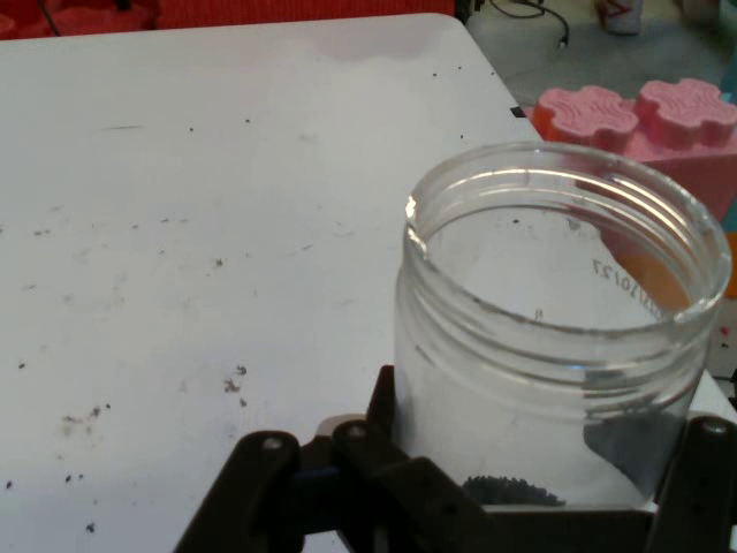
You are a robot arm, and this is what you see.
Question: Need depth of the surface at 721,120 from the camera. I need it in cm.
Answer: 94.0 centimeters

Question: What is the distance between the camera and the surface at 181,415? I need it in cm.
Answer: 33.2 centimeters

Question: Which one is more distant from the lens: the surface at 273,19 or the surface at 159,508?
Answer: The surface at 273,19

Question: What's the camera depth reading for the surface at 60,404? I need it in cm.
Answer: 33.6 centimeters

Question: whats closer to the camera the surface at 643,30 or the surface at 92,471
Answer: The surface at 92,471

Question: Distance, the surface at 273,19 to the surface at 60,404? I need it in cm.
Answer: 49.2 centimeters

